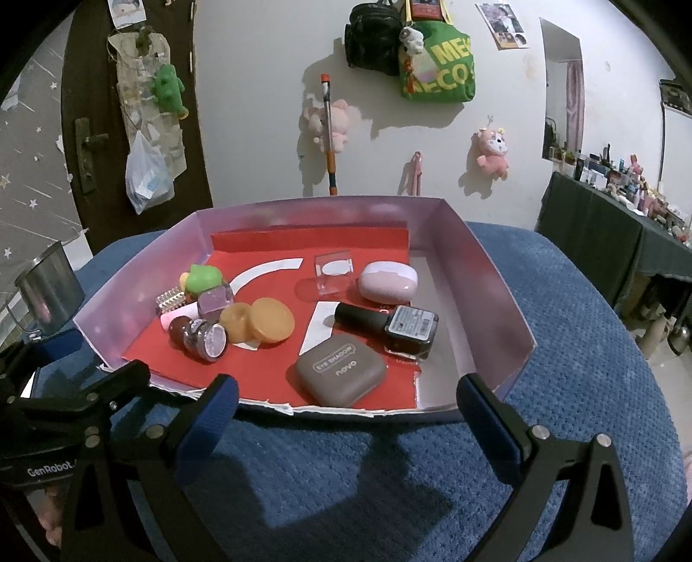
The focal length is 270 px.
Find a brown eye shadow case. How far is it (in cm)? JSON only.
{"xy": [340, 369], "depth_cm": 15.6}
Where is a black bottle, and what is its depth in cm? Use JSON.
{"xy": [407, 330], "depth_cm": 17.6}
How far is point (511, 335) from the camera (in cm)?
12.2
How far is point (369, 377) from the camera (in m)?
0.152
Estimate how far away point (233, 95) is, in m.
0.899
